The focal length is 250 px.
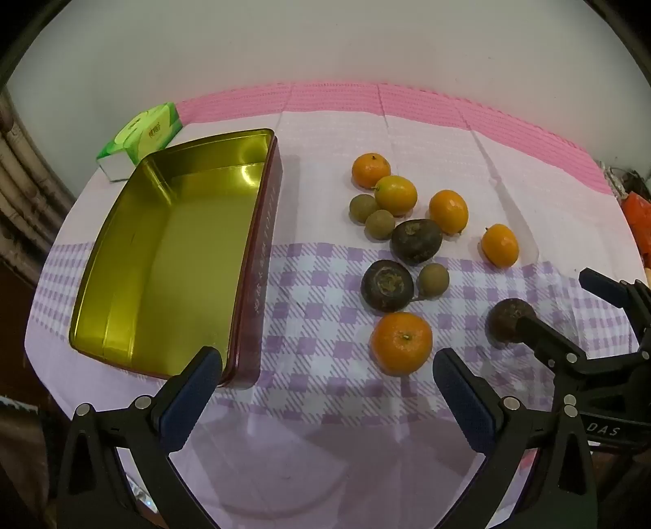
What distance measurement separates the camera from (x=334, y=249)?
204mm

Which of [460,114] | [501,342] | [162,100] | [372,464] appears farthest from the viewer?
[162,100]

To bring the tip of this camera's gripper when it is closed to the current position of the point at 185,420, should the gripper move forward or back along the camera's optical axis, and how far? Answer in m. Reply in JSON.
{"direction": "back", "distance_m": 0.065}

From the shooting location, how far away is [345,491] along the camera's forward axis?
118mm

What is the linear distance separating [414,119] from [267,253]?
302 millimetres

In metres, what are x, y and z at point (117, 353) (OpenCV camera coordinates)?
(-0.196, 0.073, 0.166)

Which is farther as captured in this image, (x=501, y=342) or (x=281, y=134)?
(x=281, y=134)

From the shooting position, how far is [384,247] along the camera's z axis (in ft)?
0.679

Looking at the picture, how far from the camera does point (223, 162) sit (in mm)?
251

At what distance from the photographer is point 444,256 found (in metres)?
0.203

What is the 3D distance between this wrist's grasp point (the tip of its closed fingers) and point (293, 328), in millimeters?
51

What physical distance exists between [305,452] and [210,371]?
9.4 cm

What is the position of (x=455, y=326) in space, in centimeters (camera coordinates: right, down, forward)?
(10.1, 3.9, 17.5)

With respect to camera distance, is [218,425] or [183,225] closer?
[218,425]

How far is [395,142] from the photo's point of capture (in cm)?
27.8

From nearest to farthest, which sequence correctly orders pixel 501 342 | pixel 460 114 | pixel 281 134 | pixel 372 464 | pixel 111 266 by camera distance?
pixel 372 464, pixel 501 342, pixel 111 266, pixel 281 134, pixel 460 114

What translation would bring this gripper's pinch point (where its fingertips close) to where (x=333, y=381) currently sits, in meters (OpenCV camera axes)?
(0.005, 0.035, 0.027)

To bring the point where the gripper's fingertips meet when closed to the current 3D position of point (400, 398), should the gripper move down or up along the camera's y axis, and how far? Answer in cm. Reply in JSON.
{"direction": "down", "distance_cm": 4.9}

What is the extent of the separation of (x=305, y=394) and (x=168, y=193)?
0.887 ft

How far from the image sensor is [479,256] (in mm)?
201

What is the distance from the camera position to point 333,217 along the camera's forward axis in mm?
223

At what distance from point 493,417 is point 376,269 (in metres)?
0.128

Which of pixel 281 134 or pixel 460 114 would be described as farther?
pixel 460 114

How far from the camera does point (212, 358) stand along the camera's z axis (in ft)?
0.297

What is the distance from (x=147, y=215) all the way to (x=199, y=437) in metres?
0.244

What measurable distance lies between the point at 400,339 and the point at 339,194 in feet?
0.501

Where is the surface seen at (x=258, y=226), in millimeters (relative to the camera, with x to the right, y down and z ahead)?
(-47, -34, 167)
